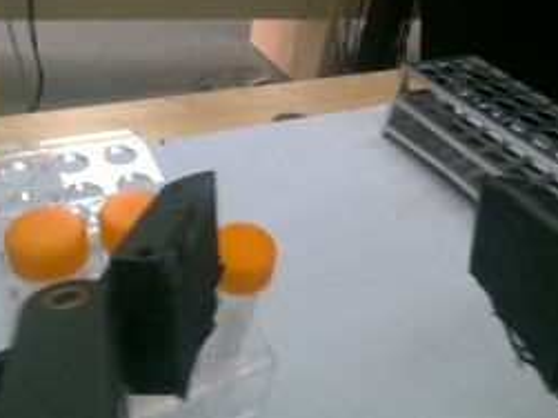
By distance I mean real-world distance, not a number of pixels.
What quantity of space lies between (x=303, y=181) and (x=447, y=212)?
11.9cm

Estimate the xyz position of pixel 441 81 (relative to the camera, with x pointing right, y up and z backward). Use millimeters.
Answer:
(140, 110, -407)

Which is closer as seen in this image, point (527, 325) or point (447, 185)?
point (527, 325)

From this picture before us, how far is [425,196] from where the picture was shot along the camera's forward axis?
394 mm

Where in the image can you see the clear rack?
[65,172]

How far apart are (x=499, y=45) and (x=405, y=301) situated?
1.098m

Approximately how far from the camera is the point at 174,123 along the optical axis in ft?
1.467

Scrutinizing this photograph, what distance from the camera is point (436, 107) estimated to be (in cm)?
42.2

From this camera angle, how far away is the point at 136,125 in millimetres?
434

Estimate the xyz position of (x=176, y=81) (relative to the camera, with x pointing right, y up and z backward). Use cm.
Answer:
(-40.2, 50.5, -190.7)

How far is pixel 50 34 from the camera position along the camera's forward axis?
6.632 feet

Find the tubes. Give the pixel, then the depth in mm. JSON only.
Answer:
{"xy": [245, 259], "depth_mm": 141}

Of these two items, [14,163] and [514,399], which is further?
[514,399]

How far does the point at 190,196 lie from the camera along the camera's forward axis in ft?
0.308

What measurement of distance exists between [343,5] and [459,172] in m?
1.515

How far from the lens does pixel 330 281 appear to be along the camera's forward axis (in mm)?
303

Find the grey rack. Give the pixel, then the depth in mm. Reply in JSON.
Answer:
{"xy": [541, 147], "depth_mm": 333}

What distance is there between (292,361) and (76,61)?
1.926 m

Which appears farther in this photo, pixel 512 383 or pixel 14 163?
pixel 512 383

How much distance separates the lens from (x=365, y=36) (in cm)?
152.1
